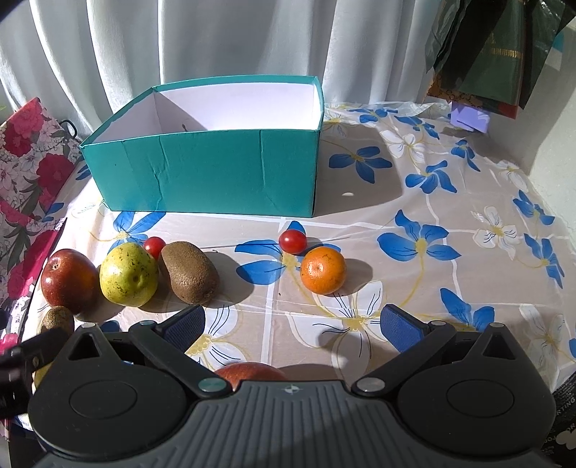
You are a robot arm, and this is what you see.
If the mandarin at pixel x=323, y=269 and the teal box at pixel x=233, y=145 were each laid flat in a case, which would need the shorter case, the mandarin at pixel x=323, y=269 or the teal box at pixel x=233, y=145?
The mandarin
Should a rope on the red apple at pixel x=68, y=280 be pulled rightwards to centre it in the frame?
Yes
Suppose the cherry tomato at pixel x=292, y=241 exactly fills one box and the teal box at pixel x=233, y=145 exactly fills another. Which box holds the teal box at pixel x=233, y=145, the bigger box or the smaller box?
The bigger box
